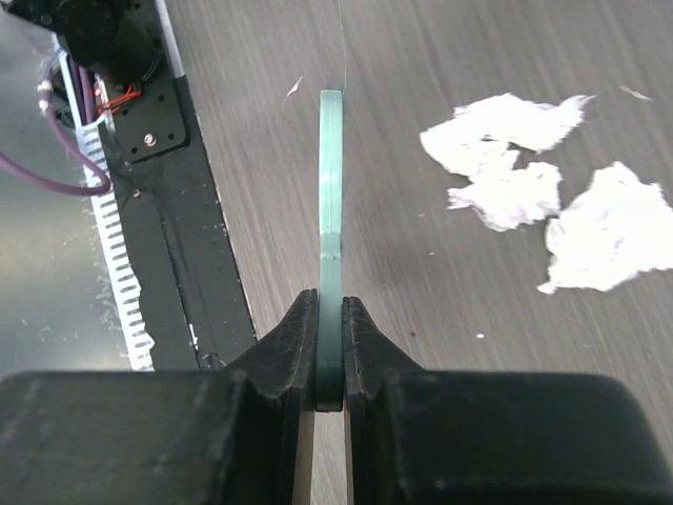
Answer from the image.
Q1. Depth estimate for the point at 615,479, please. Report lengths in millimetres.
A1. 30

Q2. What's the 3D distance the point at 139,207 to the point at 225,460, in millimetres?
A2. 408

Q3. Compare the depth of the point at 225,460 and the point at 113,368; which is closer to the camera?
A3. point at 225,460

Q4. Can you tell how far the point at 78,22 is from the camera, in millimetres?
A4. 301

Q5. Distance of the point at 12,265 from camera < 300 millimetres? Reply YES or NO.
A5. NO

Q6. How far back from the lens is the point at 139,207, in millimetres?
A6. 398

Q7. Next, the distance between the point at 615,479 and the point at 544,37. Report lengths in millimetres.
A7. 414

Q8. The point at 544,37 is less than 900 millimetres from camera, true? Reply YES or NO.
A8. YES

